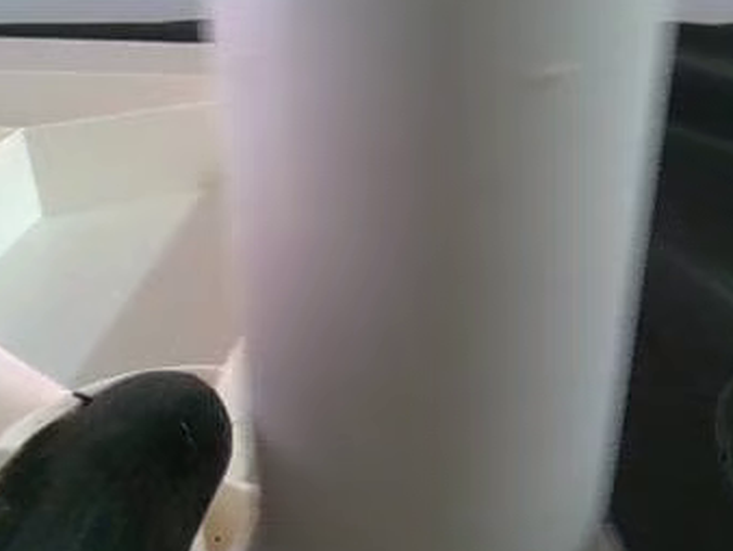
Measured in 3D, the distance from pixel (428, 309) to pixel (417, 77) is 1.9 cm.
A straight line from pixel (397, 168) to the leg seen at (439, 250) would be 0.7 cm long.
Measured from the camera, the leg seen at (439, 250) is 7.0 cm away.
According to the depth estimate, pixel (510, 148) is 6.6 cm from the camera.
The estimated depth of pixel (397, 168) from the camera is 6.8 cm.
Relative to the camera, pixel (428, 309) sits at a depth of 7.2 cm.
